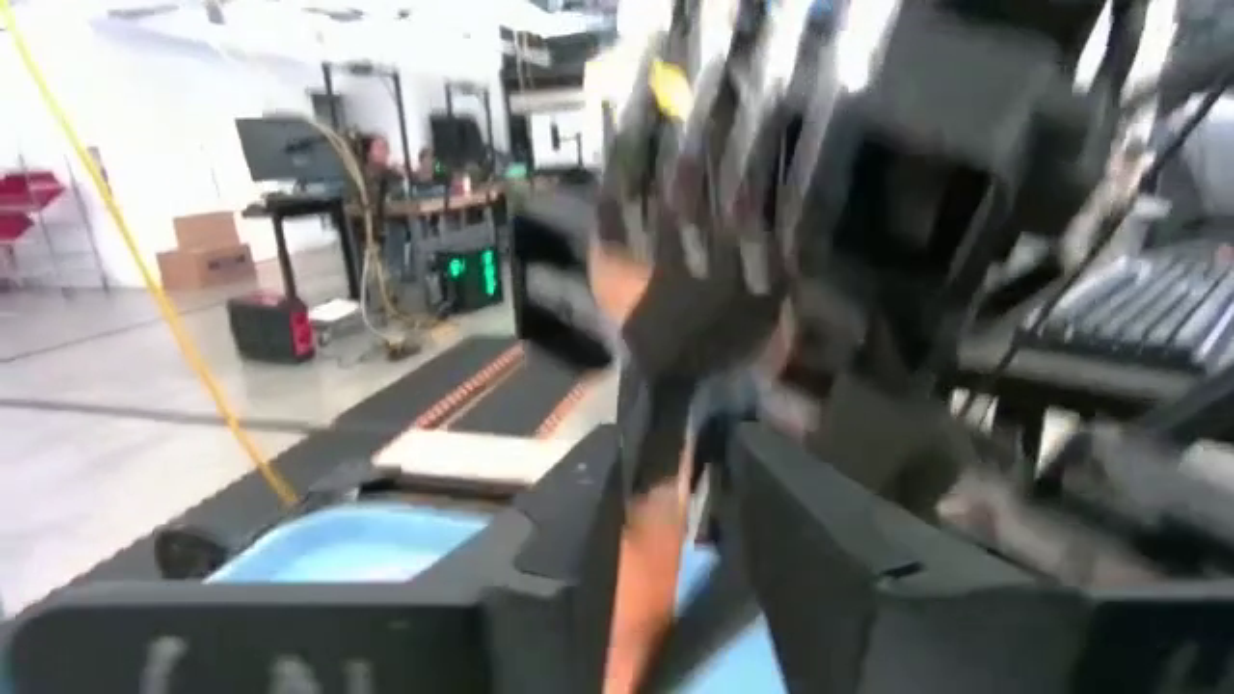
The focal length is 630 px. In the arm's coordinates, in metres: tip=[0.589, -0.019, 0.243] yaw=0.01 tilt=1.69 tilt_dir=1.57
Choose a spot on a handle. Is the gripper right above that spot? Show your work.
Handle: at (648, 560)
Going straight down, the gripper lands at: (681, 536)
Gap right in the picture ≈ -0.006 m
Gap up in the picture ≈ -0.003 m
Picture right, in the arm's axes = (cos(yaw), sin(yaw)) = (cos(0.01), sin(0.01)) = (1.000, 0.010)
Picture up, in the arm's axes = (-sin(yaw), cos(yaw)) = (-0.010, 1.000)
Move = gap right × picture right + gap up × picture up = -0.006 × (1.000, 0.010) + (-0.003) × (-0.010, 1.000) = (-0.006, -0.003) m
New position = tip + move = (0.589, -0.019) + (-0.006, -0.003) = (0.583, -0.022) m
Distance to move = √((-0.006)² + (-0.003)²) = 0.007 m
Lined up (within 0.02 m)? 0.007 < 0.02, so yes
